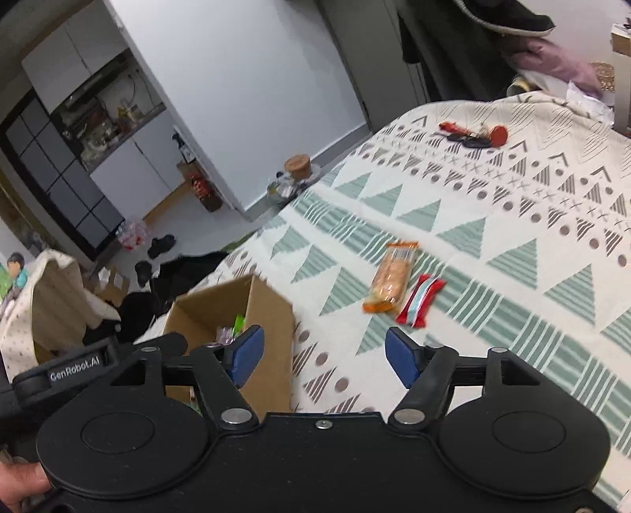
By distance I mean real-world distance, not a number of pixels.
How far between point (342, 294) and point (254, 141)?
1214mm

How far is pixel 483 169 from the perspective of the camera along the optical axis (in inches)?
16.37

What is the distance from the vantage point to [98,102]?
1829 mm

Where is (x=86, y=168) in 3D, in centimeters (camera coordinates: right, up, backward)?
(-206.3, 79.6, -184.9)

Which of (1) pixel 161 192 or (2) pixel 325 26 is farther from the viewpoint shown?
(1) pixel 161 192

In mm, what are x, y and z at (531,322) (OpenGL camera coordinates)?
(210, -64, -239)

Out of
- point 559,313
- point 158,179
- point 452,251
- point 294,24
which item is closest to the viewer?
point 559,313

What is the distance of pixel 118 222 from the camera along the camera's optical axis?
2.501m

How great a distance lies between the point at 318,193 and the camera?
56.6 cm

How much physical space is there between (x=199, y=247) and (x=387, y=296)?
1488mm

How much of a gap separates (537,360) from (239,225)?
1.514 m

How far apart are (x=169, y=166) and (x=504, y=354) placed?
265.4 cm

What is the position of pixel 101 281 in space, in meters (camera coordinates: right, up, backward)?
(-1.441, -0.142, -1.505)

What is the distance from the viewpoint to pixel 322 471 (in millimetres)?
42

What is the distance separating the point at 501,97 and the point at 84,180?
10.545 feet

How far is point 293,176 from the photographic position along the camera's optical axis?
1413 mm

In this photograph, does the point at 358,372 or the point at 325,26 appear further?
the point at 325,26

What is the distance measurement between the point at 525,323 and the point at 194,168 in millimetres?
1930

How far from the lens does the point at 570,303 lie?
0.225 metres

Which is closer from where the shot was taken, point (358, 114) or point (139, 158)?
point (358, 114)

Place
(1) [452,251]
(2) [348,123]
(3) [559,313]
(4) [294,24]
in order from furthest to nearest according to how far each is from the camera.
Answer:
1. (2) [348,123]
2. (4) [294,24]
3. (1) [452,251]
4. (3) [559,313]

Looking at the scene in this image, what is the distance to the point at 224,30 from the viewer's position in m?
0.994

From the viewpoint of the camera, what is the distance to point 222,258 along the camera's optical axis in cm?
119.8
